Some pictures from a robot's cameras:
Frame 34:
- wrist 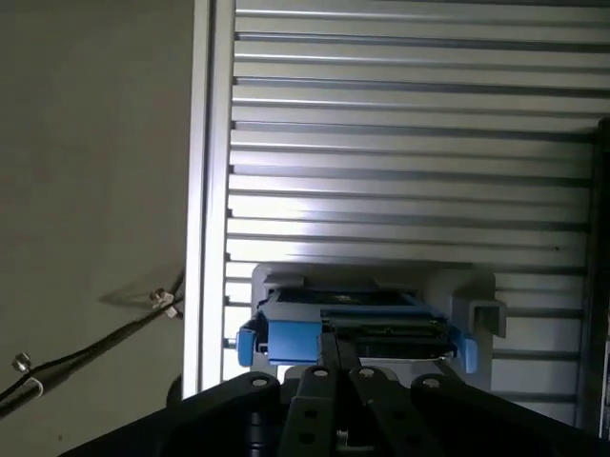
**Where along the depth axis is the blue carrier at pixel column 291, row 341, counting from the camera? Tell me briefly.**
Roughly 18.5 centimetres.

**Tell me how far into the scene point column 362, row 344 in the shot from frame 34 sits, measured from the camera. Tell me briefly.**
Around 18.9 centimetres.

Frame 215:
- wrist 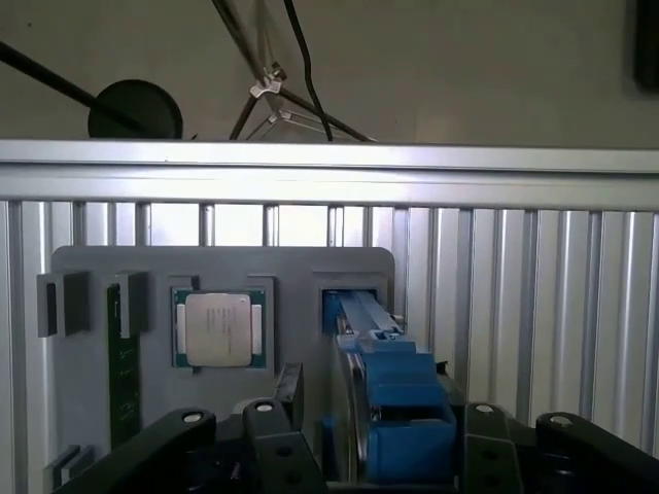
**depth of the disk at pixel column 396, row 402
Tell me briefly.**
Close to 11.1 centimetres.

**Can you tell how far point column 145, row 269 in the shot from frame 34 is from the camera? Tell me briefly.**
Point column 145, row 269 in the shot from frame 34 sits about 116.2 centimetres away.

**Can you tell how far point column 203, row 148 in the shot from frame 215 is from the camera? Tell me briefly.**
The depth is 25.0 centimetres.

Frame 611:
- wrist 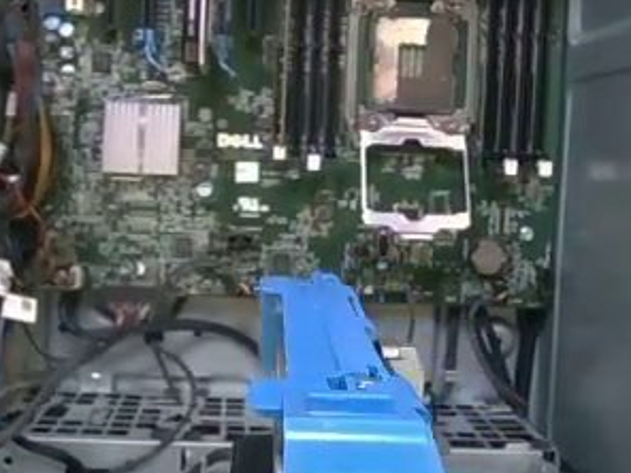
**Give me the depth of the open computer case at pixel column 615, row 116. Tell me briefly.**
Around 44.7 centimetres.

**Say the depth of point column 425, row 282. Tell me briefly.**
Maybe 52.4 centimetres.

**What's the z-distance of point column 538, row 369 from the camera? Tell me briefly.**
Somewhere near 54.7 centimetres.

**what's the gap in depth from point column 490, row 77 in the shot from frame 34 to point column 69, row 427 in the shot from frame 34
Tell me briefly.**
It's 83.1 centimetres deeper.

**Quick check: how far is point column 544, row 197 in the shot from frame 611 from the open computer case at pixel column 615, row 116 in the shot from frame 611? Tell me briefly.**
Straight line: 8.7 centimetres.

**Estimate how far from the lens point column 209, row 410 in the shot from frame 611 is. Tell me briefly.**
I'd estimate 49.1 centimetres.

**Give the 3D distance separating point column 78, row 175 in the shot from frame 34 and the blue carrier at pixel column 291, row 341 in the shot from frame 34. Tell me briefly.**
Around 123.0 centimetres.

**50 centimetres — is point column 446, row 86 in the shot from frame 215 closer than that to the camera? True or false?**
false

